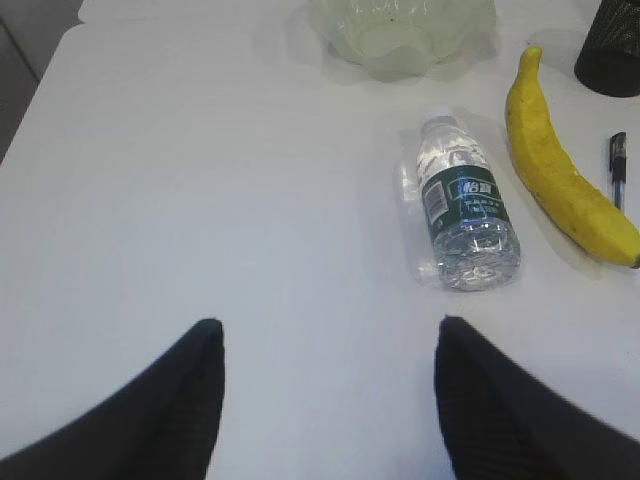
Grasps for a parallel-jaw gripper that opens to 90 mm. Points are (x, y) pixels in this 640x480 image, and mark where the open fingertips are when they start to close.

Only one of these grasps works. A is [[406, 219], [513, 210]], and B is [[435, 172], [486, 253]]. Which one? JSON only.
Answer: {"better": "A", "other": "too_narrow"}

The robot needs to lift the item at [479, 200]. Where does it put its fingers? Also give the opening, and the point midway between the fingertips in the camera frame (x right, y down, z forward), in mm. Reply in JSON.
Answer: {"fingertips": [[401, 198], [506, 189]], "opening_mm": 88, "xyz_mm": [111, -25, 408]}

